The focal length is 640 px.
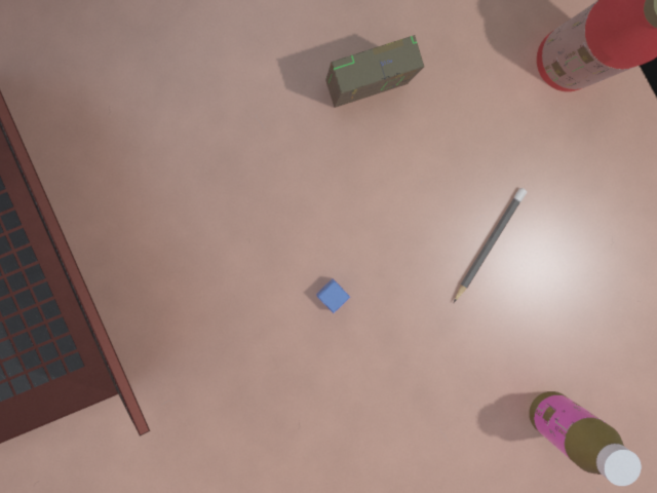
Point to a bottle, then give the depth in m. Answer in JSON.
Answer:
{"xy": [608, 40], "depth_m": 0.526}

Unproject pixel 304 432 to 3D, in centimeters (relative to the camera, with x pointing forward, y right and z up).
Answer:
(65.8, -2.5, -19.1)

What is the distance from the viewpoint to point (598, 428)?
568mm

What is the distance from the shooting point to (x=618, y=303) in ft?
2.205

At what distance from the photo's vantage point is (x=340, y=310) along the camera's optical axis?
653 millimetres

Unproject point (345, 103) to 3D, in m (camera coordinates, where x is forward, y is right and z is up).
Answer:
(0.633, 0.016, 0.141)

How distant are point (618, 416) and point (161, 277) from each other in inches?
19.28

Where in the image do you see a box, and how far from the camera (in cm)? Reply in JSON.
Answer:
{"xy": [374, 71], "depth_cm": 56.2}

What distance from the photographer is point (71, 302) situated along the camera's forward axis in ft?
2.044

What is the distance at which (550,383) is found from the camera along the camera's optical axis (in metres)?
0.672

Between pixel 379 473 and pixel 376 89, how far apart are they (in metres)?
0.386

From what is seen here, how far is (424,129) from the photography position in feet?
2.128

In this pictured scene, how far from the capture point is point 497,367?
26.28 inches

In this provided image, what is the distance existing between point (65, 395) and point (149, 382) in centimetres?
8.2

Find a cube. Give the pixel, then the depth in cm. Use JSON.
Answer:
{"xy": [333, 296], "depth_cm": 62.8}

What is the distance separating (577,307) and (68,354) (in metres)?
0.515

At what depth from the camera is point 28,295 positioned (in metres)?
0.619

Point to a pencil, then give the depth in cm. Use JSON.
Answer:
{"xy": [491, 241], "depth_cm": 65.2}
